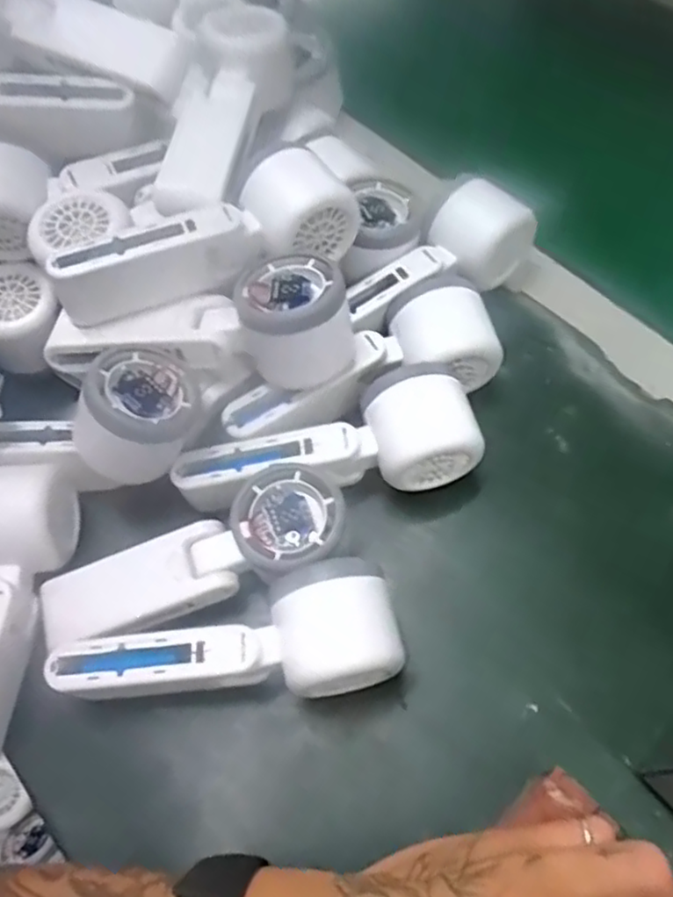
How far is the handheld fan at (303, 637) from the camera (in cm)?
34.3
